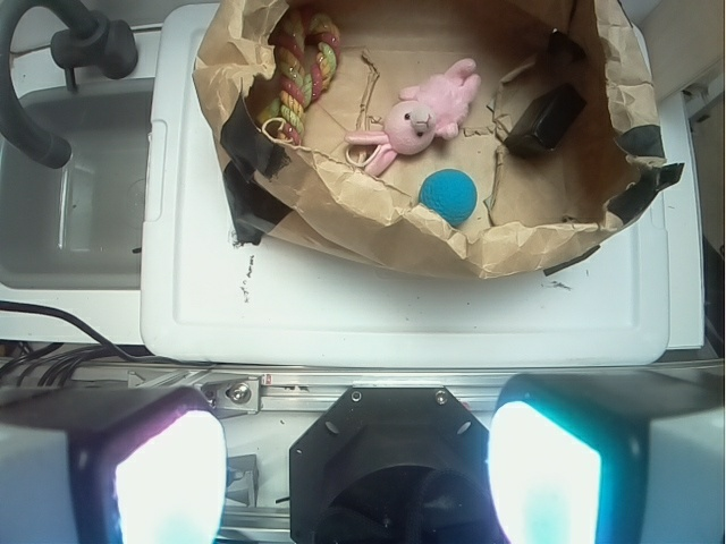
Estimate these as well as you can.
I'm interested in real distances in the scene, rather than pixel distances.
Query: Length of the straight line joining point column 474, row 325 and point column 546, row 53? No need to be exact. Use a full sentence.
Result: The direct distance between point column 474, row 325 and point column 546, row 53 works out to 228 mm.
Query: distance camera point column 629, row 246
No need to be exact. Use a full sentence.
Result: The estimated depth of point column 629, row 246 from the camera is 283 mm.
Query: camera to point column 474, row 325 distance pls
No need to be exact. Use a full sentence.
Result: The distance between the camera and point column 474, row 325 comes out to 281 mm.
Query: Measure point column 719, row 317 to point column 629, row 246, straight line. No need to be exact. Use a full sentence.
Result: The distance separating point column 719, row 317 and point column 629, row 246 is roughly 104 mm.
